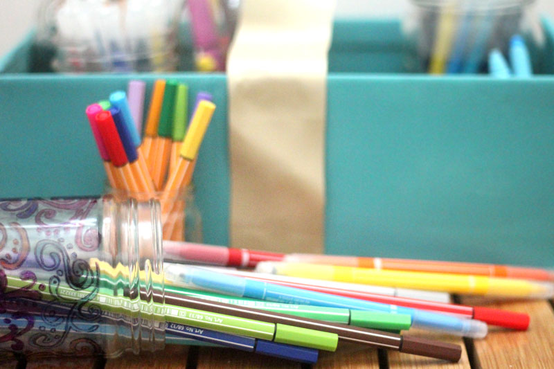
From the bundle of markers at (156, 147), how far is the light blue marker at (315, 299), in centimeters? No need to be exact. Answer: about 12 centimeters
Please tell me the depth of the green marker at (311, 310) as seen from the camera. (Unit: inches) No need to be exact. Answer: about 18 inches
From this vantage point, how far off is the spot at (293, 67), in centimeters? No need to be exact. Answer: about 52 centimeters
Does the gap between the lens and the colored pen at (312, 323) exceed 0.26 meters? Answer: yes
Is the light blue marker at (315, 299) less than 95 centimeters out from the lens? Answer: yes
